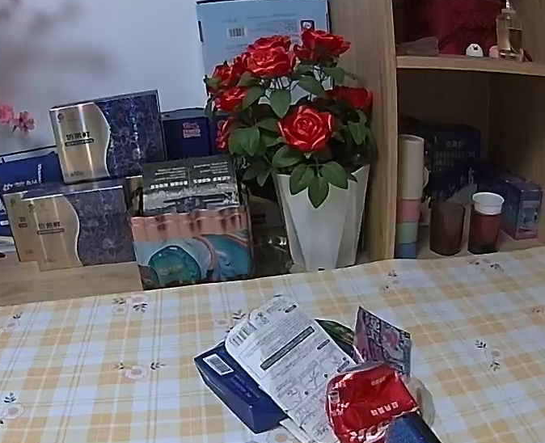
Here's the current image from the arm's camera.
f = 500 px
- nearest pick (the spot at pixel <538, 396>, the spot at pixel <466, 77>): The spot at pixel <538, 396>
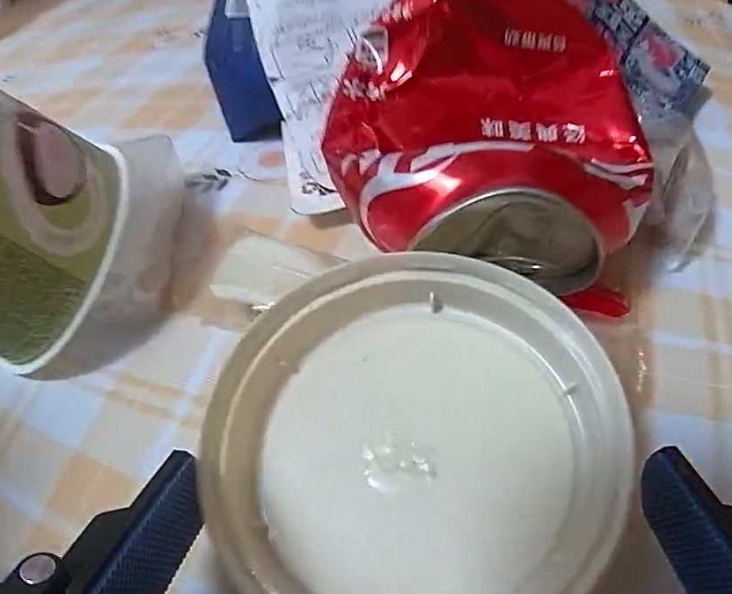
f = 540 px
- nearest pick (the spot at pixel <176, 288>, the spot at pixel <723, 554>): The spot at pixel <723, 554>
